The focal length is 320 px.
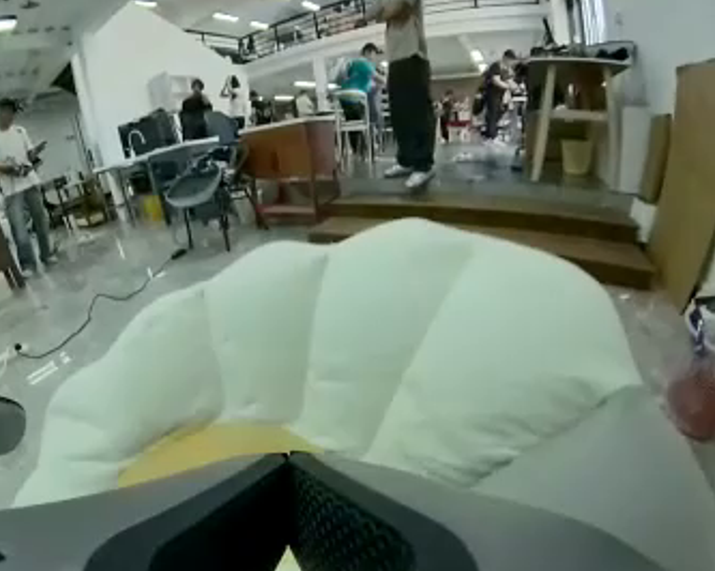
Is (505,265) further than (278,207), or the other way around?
(278,207)

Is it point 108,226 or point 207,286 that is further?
point 108,226

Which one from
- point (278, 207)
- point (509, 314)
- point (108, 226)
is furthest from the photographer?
point (108, 226)

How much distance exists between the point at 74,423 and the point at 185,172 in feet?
6.510

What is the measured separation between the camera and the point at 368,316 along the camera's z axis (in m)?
0.475

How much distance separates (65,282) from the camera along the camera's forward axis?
1765 mm

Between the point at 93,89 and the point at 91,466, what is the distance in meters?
4.800

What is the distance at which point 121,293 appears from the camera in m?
1.551

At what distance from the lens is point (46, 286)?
5.685 ft

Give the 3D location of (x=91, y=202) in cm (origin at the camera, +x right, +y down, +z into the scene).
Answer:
(-383.6, -127.5, 370.9)

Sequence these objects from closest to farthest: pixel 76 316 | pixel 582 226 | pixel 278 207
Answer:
pixel 76 316, pixel 582 226, pixel 278 207

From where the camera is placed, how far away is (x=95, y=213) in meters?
3.698

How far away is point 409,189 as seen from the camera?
7.186ft

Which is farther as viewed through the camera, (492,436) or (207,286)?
(207,286)

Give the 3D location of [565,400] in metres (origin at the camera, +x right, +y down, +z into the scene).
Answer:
(0.198, 0.104, 0.281)

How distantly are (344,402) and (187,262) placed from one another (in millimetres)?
1832

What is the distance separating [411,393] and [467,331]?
104 mm

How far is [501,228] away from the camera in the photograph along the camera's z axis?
1747 mm

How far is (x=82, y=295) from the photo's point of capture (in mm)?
1556

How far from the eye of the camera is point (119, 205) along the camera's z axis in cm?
356.8

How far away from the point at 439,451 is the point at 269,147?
2.208 m

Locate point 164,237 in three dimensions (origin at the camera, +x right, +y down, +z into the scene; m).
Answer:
(-1.697, -0.447, 2.544)

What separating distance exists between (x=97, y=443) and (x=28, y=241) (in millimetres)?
3069
